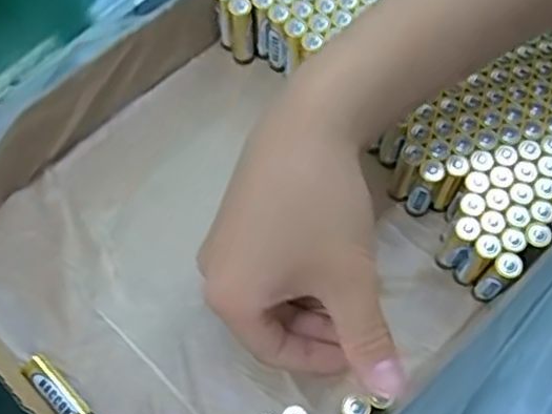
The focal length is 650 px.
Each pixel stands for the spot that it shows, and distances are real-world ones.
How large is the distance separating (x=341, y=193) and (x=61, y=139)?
0.680ft

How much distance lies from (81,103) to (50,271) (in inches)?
3.93

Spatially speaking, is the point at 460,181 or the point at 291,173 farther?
the point at 460,181

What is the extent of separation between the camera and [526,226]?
34.3 centimetres

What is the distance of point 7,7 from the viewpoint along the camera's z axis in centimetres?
54.3

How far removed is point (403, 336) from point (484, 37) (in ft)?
0.566

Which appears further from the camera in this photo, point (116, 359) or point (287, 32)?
point (287, 32)

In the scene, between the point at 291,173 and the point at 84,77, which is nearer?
the point at 291,173

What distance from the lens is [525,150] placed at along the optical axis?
36.1 cm

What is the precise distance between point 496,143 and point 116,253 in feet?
0.741

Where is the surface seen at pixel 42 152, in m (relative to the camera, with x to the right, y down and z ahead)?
(-0.139, -0.031, 0.398)

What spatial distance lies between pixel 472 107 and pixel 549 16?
6.0cm

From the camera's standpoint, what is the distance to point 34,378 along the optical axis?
1.123 ft

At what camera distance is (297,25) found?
0.397m

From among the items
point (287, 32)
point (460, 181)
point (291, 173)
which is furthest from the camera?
point (287, 32)

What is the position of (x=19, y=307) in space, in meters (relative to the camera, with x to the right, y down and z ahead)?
(-0.145, 0.058, 0.372)

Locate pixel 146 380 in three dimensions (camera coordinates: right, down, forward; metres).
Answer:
(-0.071, 0.096, 0.355)

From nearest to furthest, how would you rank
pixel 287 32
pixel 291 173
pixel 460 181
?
pixel 291 173 < pixel 460 181 < pixel 287 32

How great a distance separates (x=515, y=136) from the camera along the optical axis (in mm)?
366

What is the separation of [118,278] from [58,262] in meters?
0.037

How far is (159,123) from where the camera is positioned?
42.0 centimetres

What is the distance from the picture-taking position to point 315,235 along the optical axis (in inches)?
11.02

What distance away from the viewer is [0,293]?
376 millimetres
